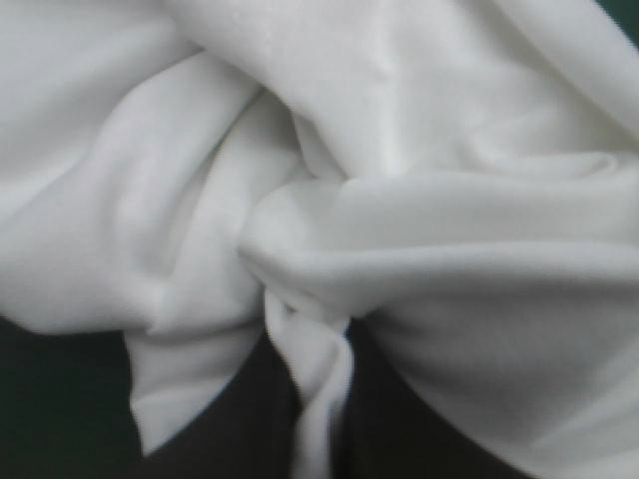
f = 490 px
Between point (232, 193) and point (455, 148), what's the distance?
(A) 2 inches
(B) 1 inch
(A)
what is distance between point (148, 373) and point (195, 256)
(A) 3 inches
(B) 2 inches
(C) 1 inch
(C)
Depth to point (485, 77), please.
(A) 5 inches
(B) 3 inches
(C) 8 inches
(A)
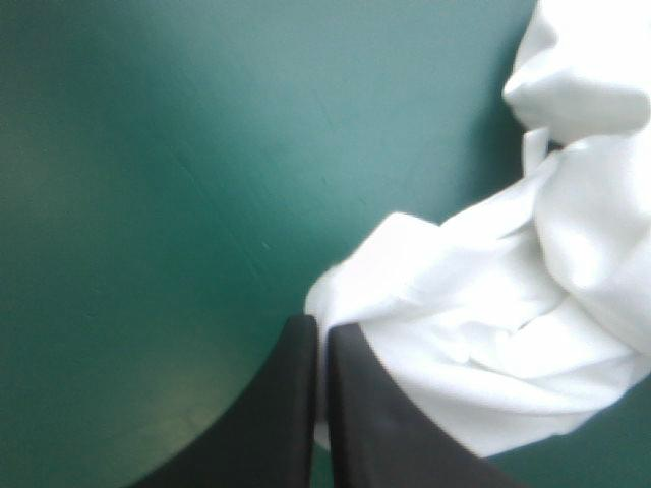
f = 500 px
Between point (287, 434) and point (353, 363), what's the distance? A rough figure will do.
1 inch
what is distance between point (390, 418) and point (337, 352)
A rough figure will do.
1 inch
Depth to point (287, 434), please.
(A) 5 inches
(B) 7 inches
(C) 2 inches
(D) 3 inches
(D)
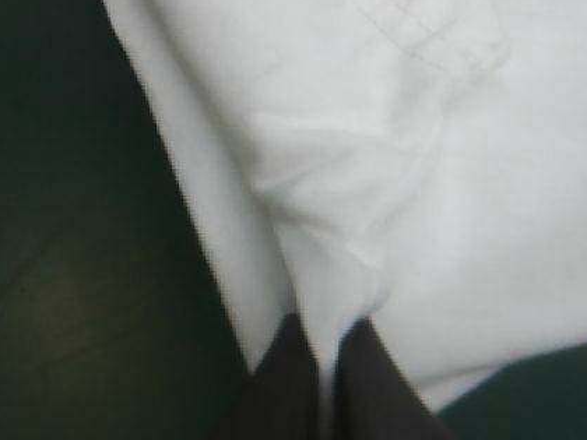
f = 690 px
Between point (144, 168) and point (284, 408), what's the distance?
(A) 8 inches
(B) 5 inches
(B)
what is distance between point (400, 415) and point (105, 127)
(A) 1 inch
(B) 3 inches
(C) 5 inches
(D) 2 inches
(C)
Depth to point (284, 408), please.
(A) 3 inches
(B) 2 inches
(A)
